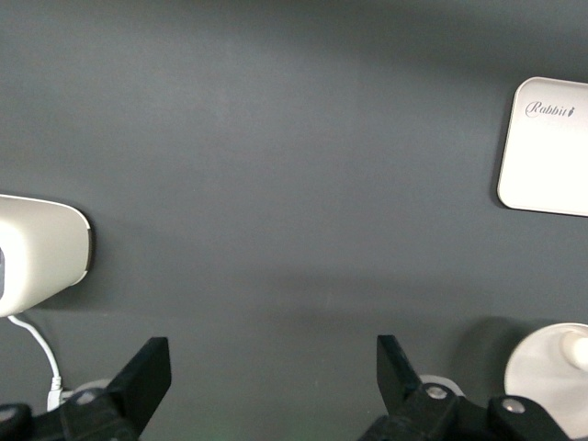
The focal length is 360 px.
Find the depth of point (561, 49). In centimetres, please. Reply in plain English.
It's 58.9 centimetres away.
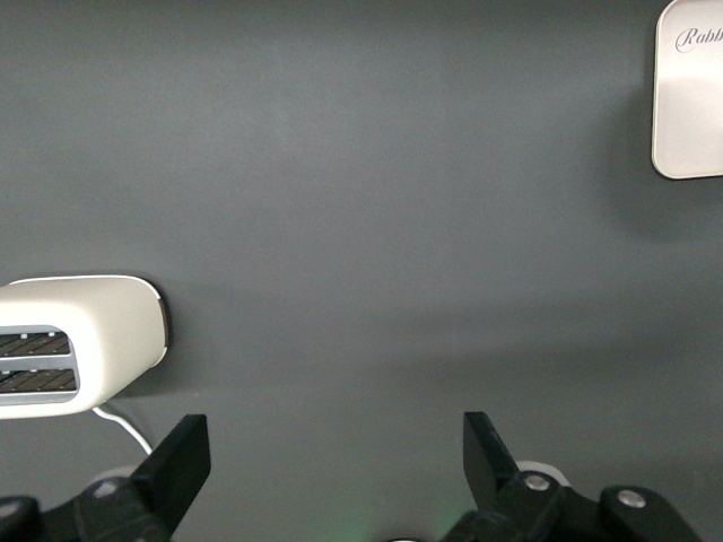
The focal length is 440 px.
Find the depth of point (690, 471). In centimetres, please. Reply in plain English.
It's 65.8 centimetres away.
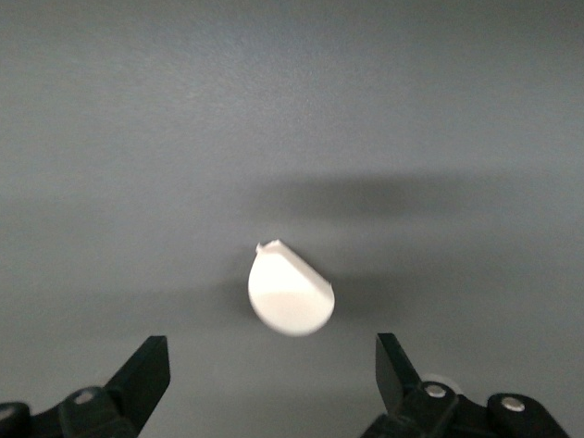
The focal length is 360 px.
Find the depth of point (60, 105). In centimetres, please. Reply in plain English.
It's 24.9 centimetres away.
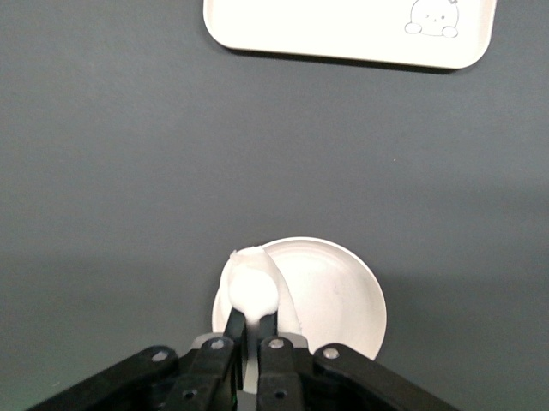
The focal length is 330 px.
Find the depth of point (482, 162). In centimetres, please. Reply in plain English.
It's 37.8 centimetres away.
